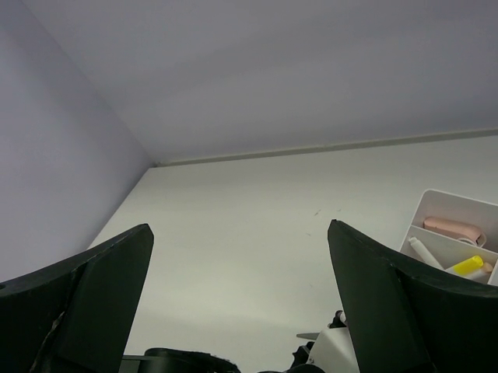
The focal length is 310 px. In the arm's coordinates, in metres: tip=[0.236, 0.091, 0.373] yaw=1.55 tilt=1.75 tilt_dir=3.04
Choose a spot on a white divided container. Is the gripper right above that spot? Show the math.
White divided container: at (438, 203)
Where the gripper would land: (330, 366)
Gap right in the image: about 0.165 m
Gap up in the image: about 0.185 m
Image right, in the arm's axes = (cos(yaw), sin(yaw)) = (cos(1.55), sin(1.55)) = (0.021, 1.000)
Image up, in the arm's axes = (-sin(yaw), cos(yaw)) = (-1.000, 0.021)
Move = gap right * image right + gap up * image up = 0.165 * (0.021, 1.000) + 0.185 * (-1.000, 0.021) = (-0.182, 0.169) m
Goal = tip + move = (0.236, 0.091) + (-0.182, 0.169) = (0.054, 0.260) m
Distance to move = sqrt((-0.182)^2 + 0.169^2) = 0.248 m
Lined up (within 0.02 m)? 0.248 >= 0.02, so no
